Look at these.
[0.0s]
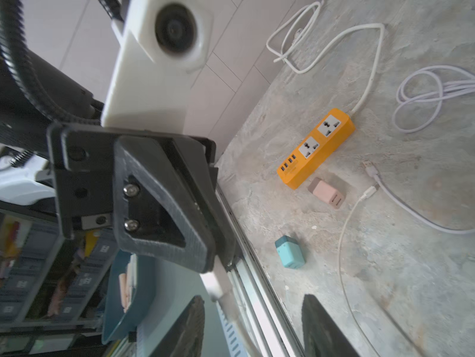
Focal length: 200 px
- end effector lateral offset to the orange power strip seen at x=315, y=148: Right 11.7 cm.
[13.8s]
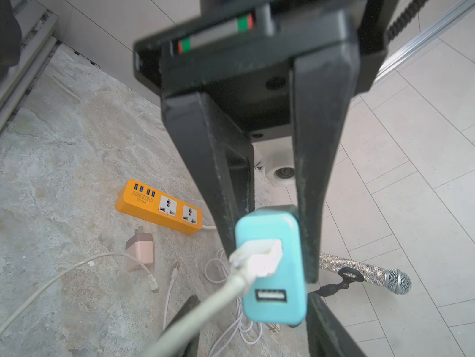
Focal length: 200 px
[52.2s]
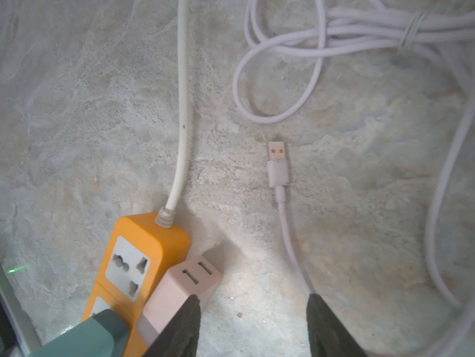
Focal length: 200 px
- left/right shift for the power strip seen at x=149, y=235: Left 7.5 cm.
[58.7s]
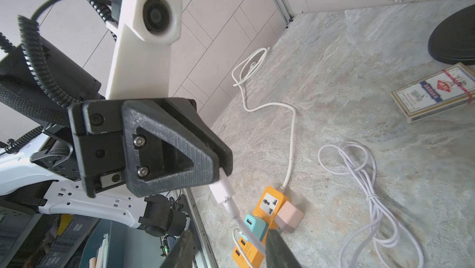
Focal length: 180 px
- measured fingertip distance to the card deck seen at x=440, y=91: 40.1 cm.
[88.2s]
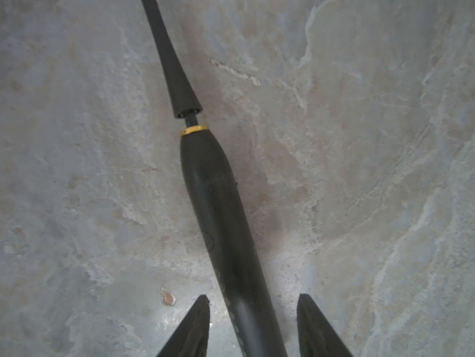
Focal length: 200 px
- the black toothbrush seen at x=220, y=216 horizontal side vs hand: Left.
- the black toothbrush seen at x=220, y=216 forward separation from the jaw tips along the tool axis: 1.6 cm.
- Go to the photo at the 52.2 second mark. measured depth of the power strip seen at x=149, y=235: 14.3 cm.
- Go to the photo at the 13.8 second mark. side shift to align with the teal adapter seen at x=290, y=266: Right 1.3 cm.
